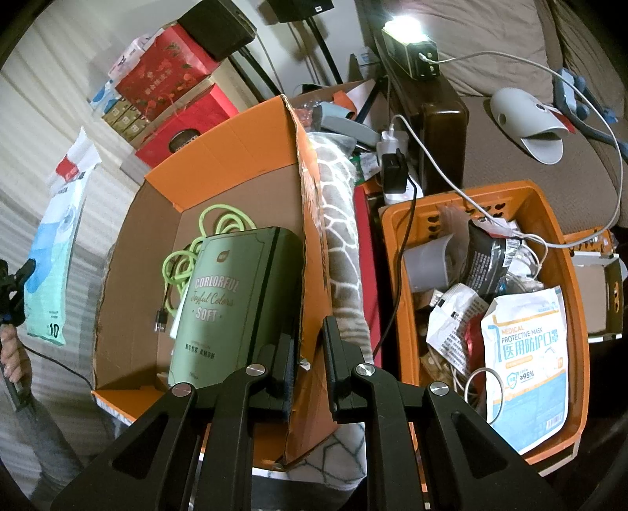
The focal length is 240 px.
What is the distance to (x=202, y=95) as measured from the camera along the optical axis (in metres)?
0.49

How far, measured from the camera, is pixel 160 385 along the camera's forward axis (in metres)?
0.23

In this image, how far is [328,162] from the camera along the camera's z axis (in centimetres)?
28.0

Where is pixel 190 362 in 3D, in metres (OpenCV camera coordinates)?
(-0.078, 0.066, 0.136)

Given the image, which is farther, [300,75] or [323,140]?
[300,75]

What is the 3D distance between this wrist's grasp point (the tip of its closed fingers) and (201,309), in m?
0.08

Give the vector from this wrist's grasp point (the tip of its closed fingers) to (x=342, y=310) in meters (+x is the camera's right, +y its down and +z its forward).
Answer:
(0.026, 0.004, 0.067)

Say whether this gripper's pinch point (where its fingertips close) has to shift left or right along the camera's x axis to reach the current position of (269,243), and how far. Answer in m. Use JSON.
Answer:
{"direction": "left", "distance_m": 0.026}

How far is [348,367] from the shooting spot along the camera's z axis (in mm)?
81

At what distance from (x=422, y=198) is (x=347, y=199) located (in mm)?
103

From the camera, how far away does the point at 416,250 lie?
0.883 feet

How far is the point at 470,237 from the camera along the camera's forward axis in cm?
21.8

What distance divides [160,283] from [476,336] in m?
0.39

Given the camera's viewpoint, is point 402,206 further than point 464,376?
Yes

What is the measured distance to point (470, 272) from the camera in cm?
22.1

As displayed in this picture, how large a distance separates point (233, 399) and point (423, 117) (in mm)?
387

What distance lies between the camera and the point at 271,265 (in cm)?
14.3

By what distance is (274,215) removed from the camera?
266 mm

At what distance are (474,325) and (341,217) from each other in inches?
6.93

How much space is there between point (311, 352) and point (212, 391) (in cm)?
5.0

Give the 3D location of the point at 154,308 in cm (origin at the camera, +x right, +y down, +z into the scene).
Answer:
(-20.6, 6.3, 27.2)

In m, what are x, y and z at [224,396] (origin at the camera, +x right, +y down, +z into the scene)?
(-0.026, 0.042, 0.063)

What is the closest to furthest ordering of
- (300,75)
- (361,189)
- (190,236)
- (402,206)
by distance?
1. (402,206)
2. (190,236)
3. (361,189)
4. (300,75)

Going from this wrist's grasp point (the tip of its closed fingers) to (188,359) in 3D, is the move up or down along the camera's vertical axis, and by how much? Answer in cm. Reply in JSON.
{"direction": "down", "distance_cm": 2.8}

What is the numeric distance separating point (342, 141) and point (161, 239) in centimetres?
30.3

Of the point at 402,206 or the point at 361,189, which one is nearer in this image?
the point at 402,206

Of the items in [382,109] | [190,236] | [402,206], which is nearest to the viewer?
[402,206]
